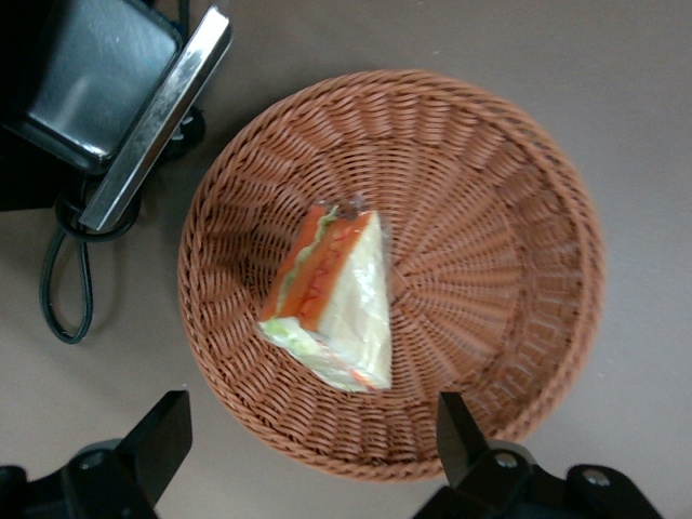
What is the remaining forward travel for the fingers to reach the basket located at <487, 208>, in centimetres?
16.3 cm
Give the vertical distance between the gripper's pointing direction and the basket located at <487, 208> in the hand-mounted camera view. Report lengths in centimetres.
6.9 cm up
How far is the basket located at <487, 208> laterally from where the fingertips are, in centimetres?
11.6 cm to the right
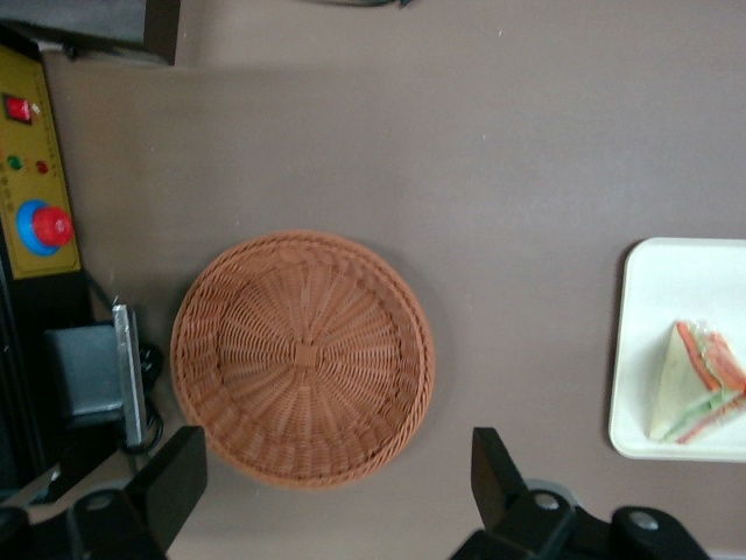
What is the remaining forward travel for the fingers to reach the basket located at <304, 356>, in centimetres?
36.1 cm
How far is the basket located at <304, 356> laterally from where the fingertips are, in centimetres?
7.0 cm to the left
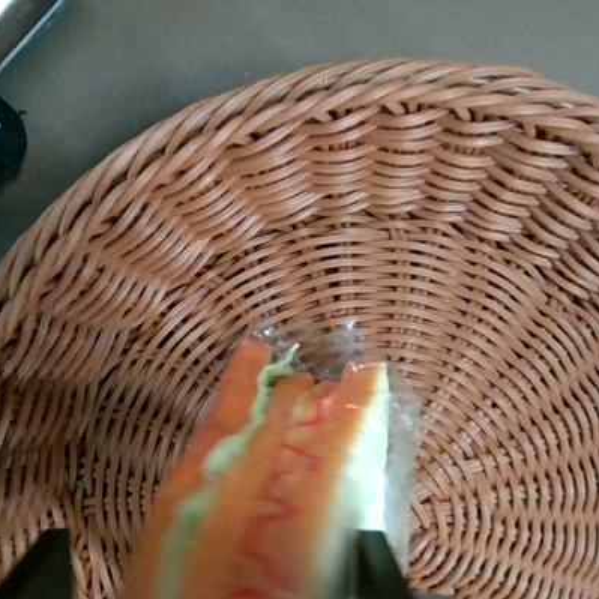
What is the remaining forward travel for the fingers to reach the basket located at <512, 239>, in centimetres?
5.9 cm
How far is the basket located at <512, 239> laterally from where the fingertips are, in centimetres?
10.3 cm to the right
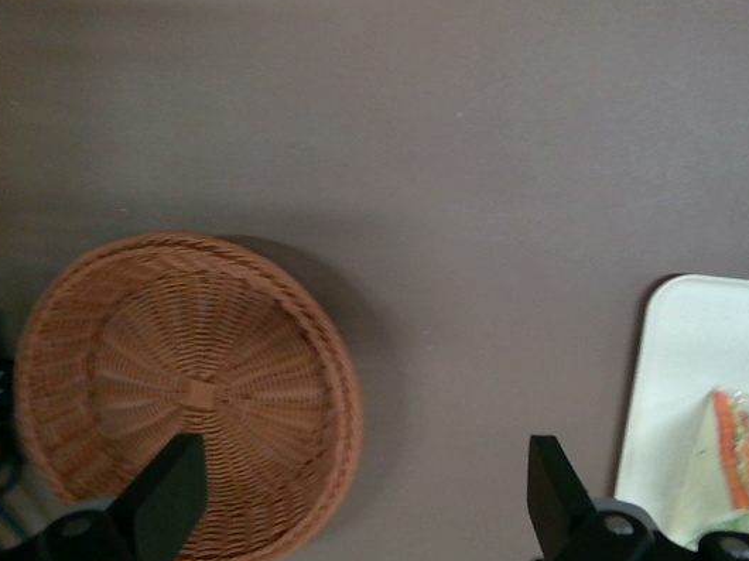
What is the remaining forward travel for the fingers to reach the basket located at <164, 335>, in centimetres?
30.8 cm
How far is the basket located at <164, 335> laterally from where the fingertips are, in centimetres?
20.2 cm to the left
